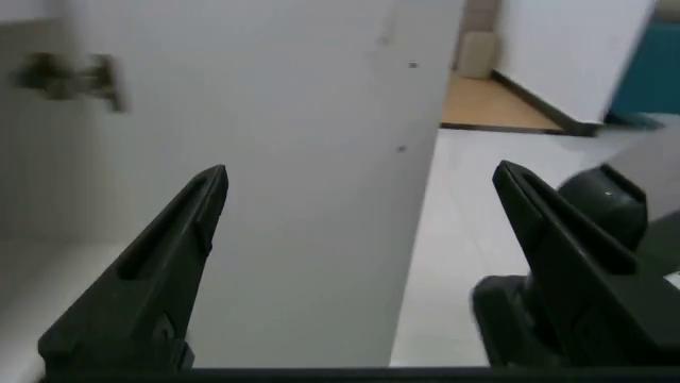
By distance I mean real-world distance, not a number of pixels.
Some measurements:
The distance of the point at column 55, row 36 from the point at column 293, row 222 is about 339 mm.
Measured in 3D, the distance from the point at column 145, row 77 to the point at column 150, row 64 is 16 mm.
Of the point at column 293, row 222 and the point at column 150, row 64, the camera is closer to the point at column 150, row 64.
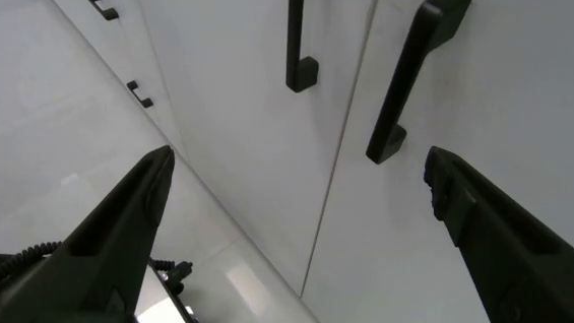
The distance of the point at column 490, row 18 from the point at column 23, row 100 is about 1404 mm.
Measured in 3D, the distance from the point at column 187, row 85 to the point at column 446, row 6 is 468 mm.
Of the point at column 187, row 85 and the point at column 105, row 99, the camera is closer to the point at column 187, row 85.
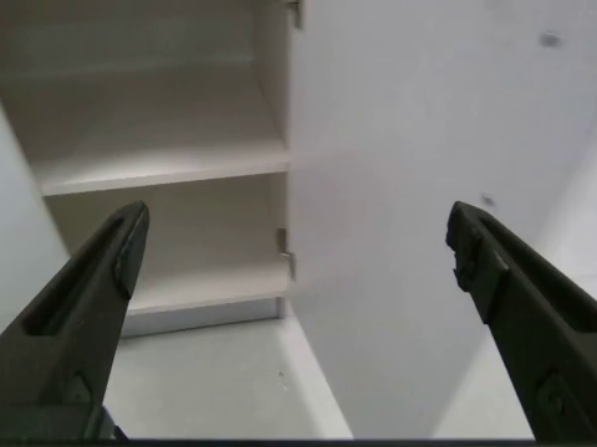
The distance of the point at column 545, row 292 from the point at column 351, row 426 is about 581 mm.
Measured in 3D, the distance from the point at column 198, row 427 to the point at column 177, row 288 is 257 mm.
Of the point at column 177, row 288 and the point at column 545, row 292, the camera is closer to the point at column 545, row 292.
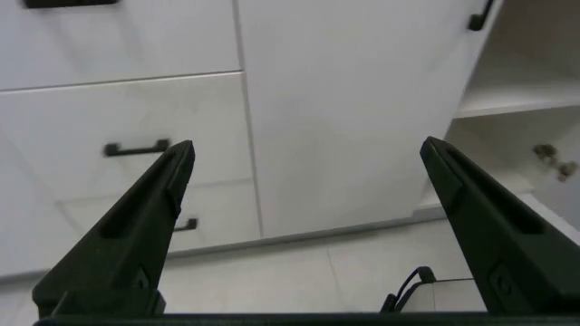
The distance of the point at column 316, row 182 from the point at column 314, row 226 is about 152 mm.
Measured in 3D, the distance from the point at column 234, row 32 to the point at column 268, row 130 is 174 mm.
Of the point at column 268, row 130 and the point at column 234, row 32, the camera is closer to the point at column 234, row 32.
